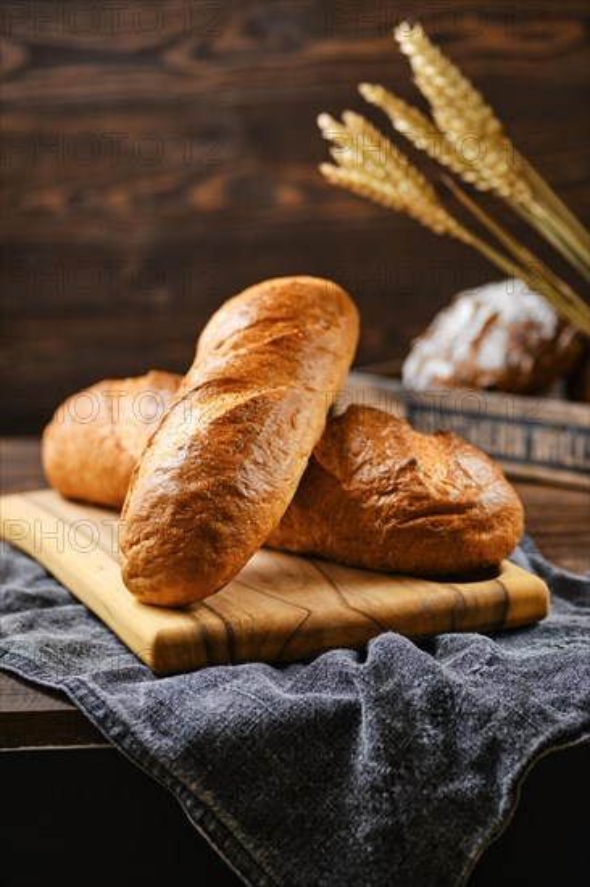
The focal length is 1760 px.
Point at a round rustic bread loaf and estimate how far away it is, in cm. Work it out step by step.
Pixel: (492, 342)
Edge pixels: (407, 357), (574, 331)
Size in pixels = sqrt((574 - 407)^2 + (357 - 331)^2) = 169 px
Physical size: about 15.1 cm
Distance = focal length * physical size / size in pixels = 1760 * 15.1 / 169 = 157.3 cm
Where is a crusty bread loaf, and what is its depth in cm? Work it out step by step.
Pixel: (234, 439)
Edge pixels: (147, 600), (321, 281)
Size in pixels = sqrt((321 - 147)^2 + (600 - 281)^2) = 363 px
Physical size: about 24.0 cm
Distance = focal length * physical size / size in pixels = 1760 * 24.0 / 363 = 116.4 cm
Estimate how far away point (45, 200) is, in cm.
193.0
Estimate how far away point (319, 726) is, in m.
1.026
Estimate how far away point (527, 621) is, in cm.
117.2
